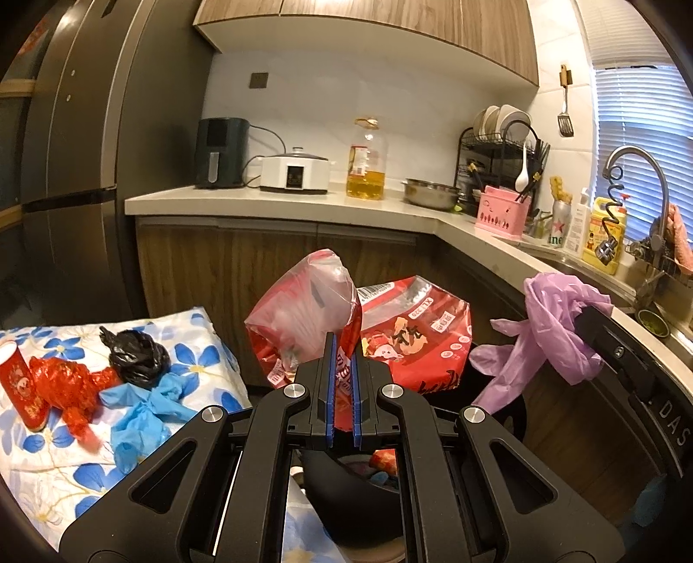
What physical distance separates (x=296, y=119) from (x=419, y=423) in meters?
1.288

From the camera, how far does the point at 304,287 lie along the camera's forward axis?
0.129 metres

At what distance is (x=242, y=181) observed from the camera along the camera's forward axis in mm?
1005

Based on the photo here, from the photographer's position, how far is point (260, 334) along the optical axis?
0.431 feet

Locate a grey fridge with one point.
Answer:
(73, 164)

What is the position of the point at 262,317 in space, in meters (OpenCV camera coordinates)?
(-0.042, 0.021, 0.131)

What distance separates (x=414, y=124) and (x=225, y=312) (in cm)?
118.5

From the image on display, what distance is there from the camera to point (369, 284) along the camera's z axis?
2.616ft

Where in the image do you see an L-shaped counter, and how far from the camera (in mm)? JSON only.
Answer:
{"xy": [276, 203], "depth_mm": 667}

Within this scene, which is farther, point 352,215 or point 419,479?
point 352,215

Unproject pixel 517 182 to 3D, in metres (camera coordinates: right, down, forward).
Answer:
(0.658, -0.353, 0.799)

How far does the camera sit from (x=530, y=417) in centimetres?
30.6

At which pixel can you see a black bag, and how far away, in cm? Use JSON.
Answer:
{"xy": [134, 355], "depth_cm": 22.6}

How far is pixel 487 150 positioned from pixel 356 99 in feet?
2.217

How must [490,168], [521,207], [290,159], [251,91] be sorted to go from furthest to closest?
[490,168] → [251,91] → [290,159] → [521,207]

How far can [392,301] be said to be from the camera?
0.186 metres

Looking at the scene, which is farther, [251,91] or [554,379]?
[251,91]

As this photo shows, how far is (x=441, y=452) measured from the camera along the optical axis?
5.1 cm

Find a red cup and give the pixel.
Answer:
(20, 385)

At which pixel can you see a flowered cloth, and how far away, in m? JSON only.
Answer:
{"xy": [195, 359], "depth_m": 0.308}

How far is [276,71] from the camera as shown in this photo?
37.78 inches

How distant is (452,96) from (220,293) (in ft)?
4.620

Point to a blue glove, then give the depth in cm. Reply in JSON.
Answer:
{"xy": [142, 412], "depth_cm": 18.6}
